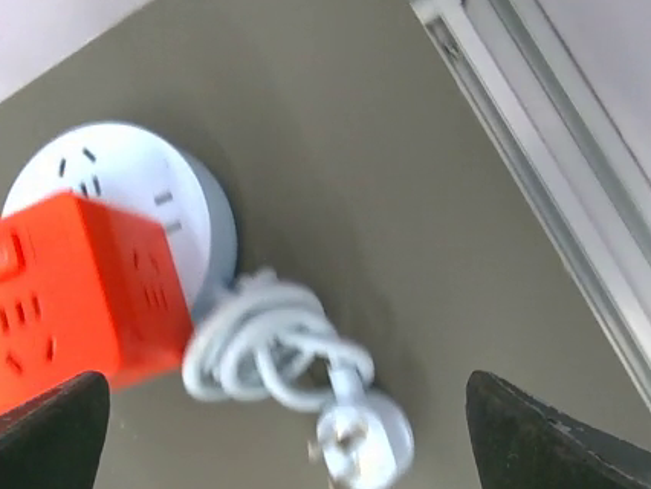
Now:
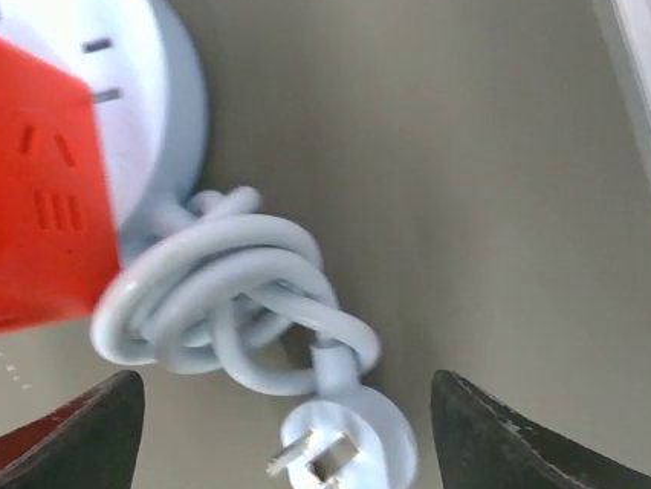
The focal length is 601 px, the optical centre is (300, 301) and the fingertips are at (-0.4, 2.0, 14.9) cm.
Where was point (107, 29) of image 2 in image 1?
[168, 187]
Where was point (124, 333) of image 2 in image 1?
[202, 373]
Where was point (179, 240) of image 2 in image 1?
[230, 305]
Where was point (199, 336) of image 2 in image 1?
[251, 371]
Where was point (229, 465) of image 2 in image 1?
[280, 470]
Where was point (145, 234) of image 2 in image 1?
[206, 310]
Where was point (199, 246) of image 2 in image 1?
[243, 307]
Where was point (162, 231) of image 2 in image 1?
[218, 304]
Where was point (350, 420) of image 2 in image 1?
[362, 418]
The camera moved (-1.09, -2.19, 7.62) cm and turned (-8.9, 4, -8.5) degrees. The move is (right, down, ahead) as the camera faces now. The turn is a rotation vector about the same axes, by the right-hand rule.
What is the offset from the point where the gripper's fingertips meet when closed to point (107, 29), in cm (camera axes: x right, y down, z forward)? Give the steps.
Match in image 1: (168, 187)
Lens distortion: small
Without the rotation = (168, 187) rotated by (8.9, -4, 8.5) degrees = (143, 61)
Shift in x = 143 - 107 = 36 px
Pixels from centre = 143 - 300 = -157 px
Depth = (focal length * move right - pixels from centre * move ahead) / shift = (601 * (-1.09) - (-157) * 7.62) / 36 = (-655.09 - (-1196.34)) / 36 = 541.25 / 36 = 15.0 cm
Right of the camera = (x - centre x) * depth / focal length = (107 - 300) * 15.0 / 601 = -4.8 cm
Down from the camera = (y - centre y) * depth / focal length = (29 - 301) * 15.0 / 601 = -6.8 cm
From the fingertips = (right, down, depth) - fingertips = (-4.8, -6.8, 15.0) - (-0.4, 2.0, 14.9) = (-4.4, -8.8, 0.1) cm
Is that point where the fingertips would close? no
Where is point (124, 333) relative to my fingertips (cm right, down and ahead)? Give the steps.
Match in image 1: (202, 373)
Lens distortion: small
Without the rotation = (202, 373) rotated by (8.9, -4, 8.5) degrees = (156, 261)
Shift in y = 261 - 333 = -72 px
Pixels from centre = 261 - 301 = -40 px
Depth = (focal length * move down - pixels from centre * move ahead) / shift = (601 * (-2.19) - (-40) * 7.62) / (-72) = (-1316.19 - (-304.8)) / (-72) = -1011.39 / (-72) = 14.0 cm
Right of the camera = (x - centre x) * depth / focal length = (124 - 300) * 14.0 / 601 = -4.1 cm
Down from the camera = (y - centre y) * depth / focal length = (333 - 301) * 14.0 / 601 = 0.7 cm
From the fingertips = (right, down, depth) - fingertips = (-4.1, 0.7, 14.0) - (-0.4, 2.0, 14.9) = (-3.7, -1.3, -0.9) cm
Is that point where the fingertips would close? maybe
